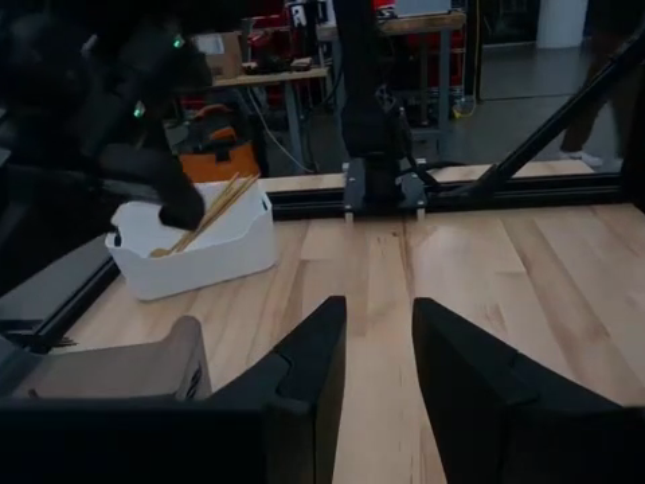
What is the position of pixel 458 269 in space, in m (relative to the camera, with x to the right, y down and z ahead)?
(0.164, 0.033, 0.512)

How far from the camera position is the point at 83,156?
24.6 cm

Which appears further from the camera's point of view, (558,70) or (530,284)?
(558,70)

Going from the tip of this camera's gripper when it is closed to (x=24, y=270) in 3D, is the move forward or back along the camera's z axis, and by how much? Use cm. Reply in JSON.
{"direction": "forward", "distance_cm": 14.1}

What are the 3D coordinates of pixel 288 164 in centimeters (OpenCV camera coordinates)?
(-23.4, -53.8, 305.6)

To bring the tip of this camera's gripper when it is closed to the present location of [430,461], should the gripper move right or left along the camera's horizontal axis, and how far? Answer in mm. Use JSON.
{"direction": "right", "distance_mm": 63}

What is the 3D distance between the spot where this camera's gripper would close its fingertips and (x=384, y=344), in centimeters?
32.5

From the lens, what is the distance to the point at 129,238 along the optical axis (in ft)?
1.914

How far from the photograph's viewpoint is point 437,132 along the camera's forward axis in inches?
122.36

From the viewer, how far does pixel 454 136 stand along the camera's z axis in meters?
3.474

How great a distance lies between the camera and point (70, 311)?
514 mm

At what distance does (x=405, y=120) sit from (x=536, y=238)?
0.243m

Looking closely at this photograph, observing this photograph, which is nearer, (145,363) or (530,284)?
(145,363)

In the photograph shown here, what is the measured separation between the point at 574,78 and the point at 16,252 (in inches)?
218.71

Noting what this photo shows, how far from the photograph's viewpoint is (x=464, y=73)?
3722 millimetres

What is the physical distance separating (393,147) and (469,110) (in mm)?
3622

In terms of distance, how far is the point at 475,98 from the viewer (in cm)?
386.2

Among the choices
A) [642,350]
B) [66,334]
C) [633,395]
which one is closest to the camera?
[633,395]

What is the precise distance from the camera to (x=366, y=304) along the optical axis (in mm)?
479

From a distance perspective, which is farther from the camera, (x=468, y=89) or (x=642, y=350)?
(x=468, y=89)

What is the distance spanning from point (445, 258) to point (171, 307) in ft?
1.103

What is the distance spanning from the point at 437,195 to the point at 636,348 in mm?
343

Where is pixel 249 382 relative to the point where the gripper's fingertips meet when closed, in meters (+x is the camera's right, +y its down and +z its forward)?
(-0.027, 0.001, -0.044)

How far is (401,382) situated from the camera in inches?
14.87

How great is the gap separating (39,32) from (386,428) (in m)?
0.336

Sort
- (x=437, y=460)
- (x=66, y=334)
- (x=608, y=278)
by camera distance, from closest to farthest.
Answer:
1. (x=437, y=460)
2. (x=608, y=278)
3. (x=66, y=334)

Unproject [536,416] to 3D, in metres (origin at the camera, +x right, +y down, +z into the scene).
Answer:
(0.027, 0.022, 0.053)
